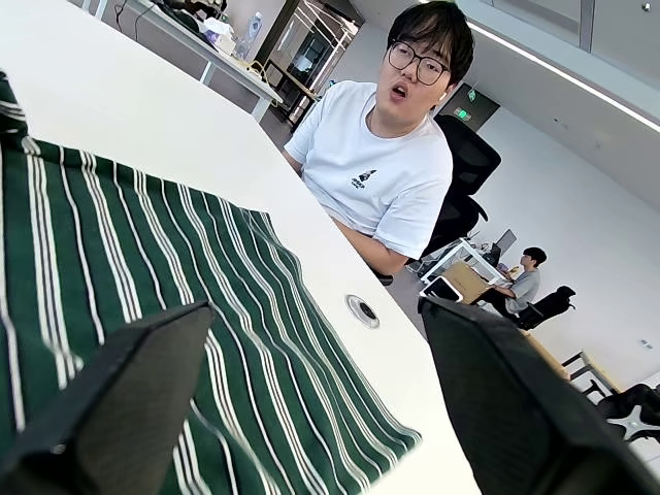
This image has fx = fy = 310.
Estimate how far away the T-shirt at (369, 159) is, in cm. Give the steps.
True size ≈ 45.5 cm
Endpoints: (304, 122), (441, 201)
Apparent size = √((441 - 304)² + (201 - 122)²) = 158 px
Distance = focal length × true size / apparent size = 310 × 45.5 / 158 = 89.3 cm
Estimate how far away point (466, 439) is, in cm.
7.5
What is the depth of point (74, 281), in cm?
17.4
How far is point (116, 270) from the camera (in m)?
0.20
